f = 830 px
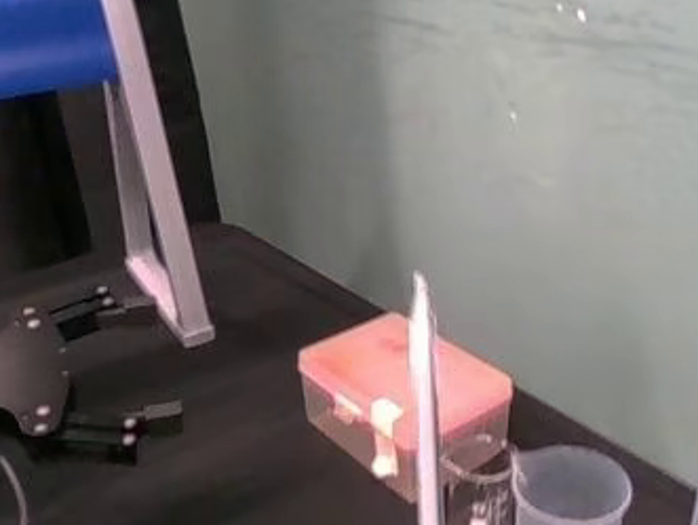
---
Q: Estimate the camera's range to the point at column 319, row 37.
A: Around 114.5 cm.
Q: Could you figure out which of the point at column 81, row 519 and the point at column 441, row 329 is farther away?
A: The point at column 441, row 329.
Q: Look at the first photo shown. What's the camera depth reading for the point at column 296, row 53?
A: Around 121.0 cm.
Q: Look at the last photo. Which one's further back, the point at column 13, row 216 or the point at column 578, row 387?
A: The point at column 13, row 216.
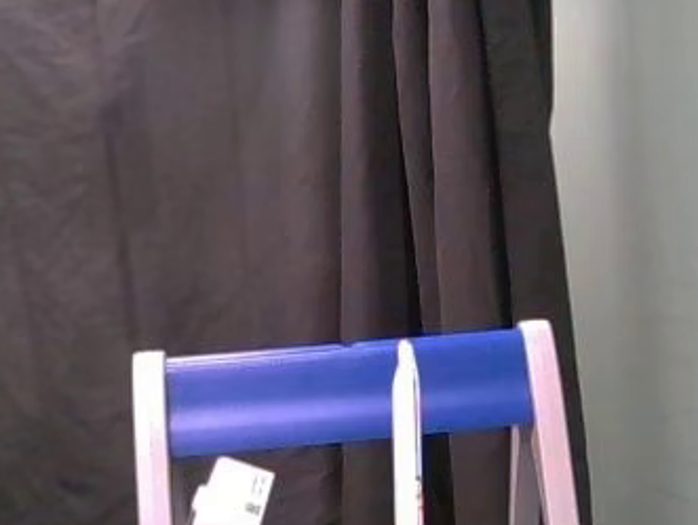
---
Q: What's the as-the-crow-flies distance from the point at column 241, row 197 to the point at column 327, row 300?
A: Around 20.7 cm.
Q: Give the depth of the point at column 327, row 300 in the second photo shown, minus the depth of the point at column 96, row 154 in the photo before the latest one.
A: 20.5 cm.
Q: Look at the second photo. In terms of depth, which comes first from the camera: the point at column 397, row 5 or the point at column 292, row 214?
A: The point at column 397, row 5.
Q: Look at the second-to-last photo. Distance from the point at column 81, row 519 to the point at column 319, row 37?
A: Around 80.8 cm.
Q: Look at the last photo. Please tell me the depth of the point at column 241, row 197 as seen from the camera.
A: Around 124.9 cm.
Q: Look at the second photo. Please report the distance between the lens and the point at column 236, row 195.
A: Around 125.0 cm.
